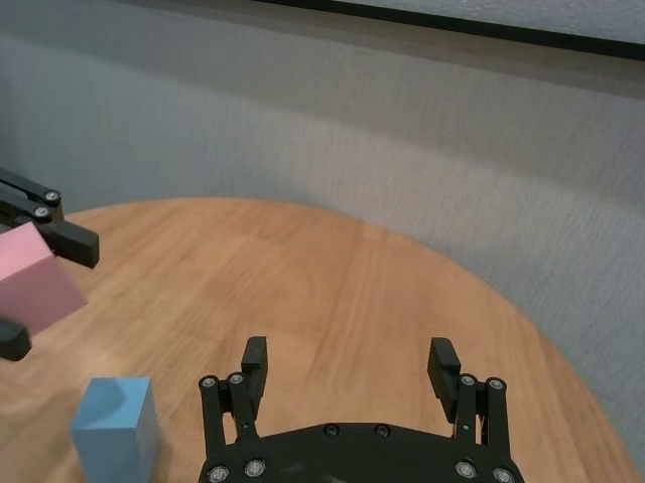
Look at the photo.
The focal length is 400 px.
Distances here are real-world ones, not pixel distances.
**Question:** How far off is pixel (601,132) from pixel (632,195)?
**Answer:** Best guess: 70 millimeters.

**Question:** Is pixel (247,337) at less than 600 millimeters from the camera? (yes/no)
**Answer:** Yes

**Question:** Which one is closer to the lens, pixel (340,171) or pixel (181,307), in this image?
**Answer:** Closer: pixel (181,307)

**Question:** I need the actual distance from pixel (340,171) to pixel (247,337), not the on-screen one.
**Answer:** The distance is about 278 millimeters.

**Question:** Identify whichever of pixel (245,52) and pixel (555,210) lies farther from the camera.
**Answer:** My answer is pixel (245,52).

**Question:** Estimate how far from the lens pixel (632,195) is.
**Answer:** It's about 382 millimeters away.

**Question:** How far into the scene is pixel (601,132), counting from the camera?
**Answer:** Estimated at 373 millimeters.

